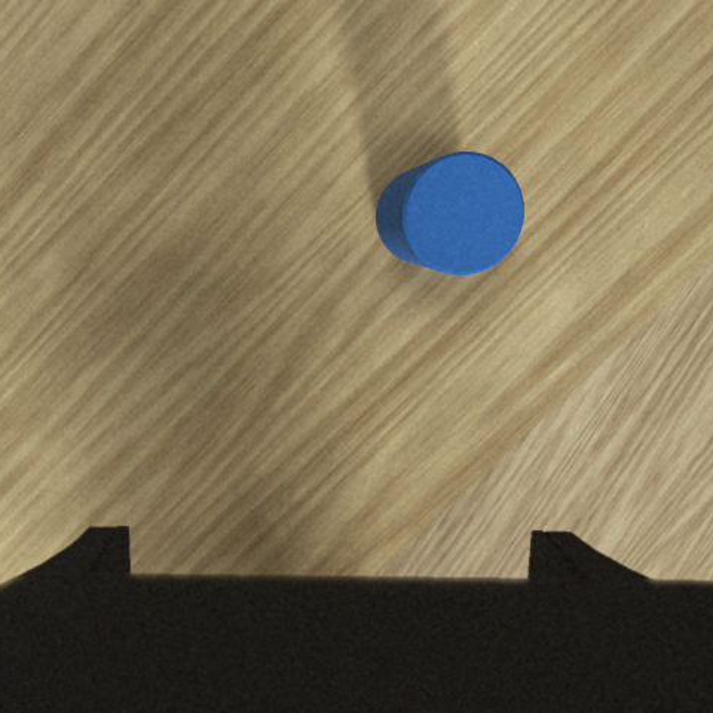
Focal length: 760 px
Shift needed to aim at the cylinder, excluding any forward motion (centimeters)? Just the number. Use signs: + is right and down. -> [3.6, -5.3]
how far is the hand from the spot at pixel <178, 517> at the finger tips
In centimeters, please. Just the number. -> 15.9
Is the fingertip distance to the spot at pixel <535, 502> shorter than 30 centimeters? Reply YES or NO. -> YES
